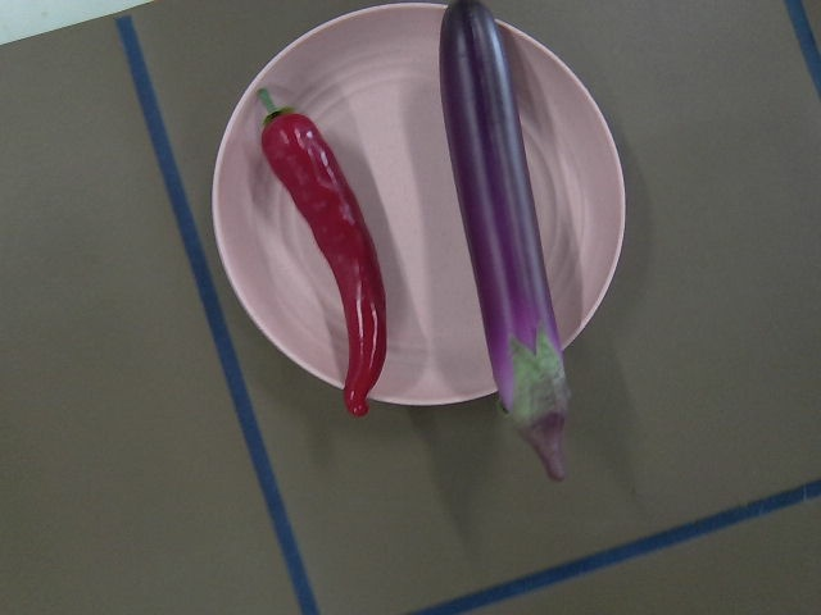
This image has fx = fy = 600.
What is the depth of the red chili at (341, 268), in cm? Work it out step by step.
Physical span ≈ 15.7 cm
Edge pixels: (289, 108), (376, 377)
Apparent span = sqrt((376 - 289)^2 + (377 - 108)^2) = 283 px
Depth = focal length * physical span / apparent span = 600 * 15.7 / 283 = 33.3 cm
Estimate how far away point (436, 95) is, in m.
0.35
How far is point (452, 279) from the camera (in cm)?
34.7
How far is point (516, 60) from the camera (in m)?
0.34
